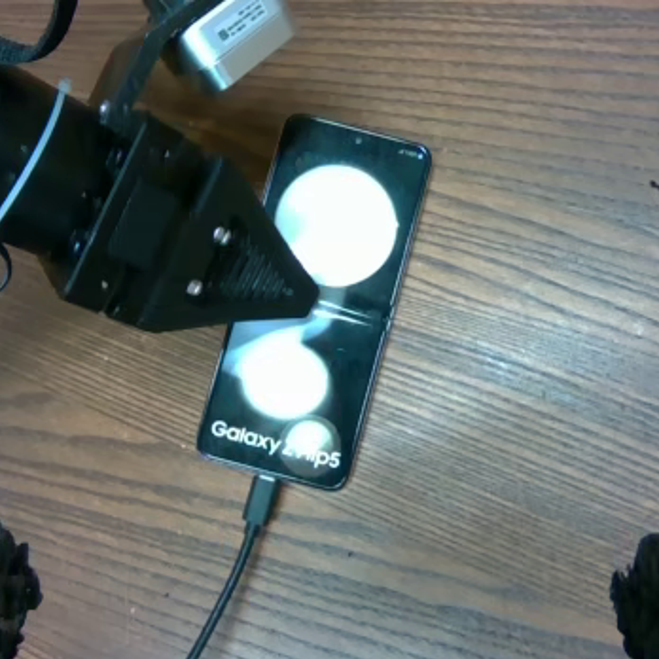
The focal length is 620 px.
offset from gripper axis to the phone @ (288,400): 2.3 centimetres left, then 7.3 centimetres down
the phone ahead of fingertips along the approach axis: 17.4 centimetres
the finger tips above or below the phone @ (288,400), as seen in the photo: below
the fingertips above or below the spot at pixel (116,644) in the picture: above
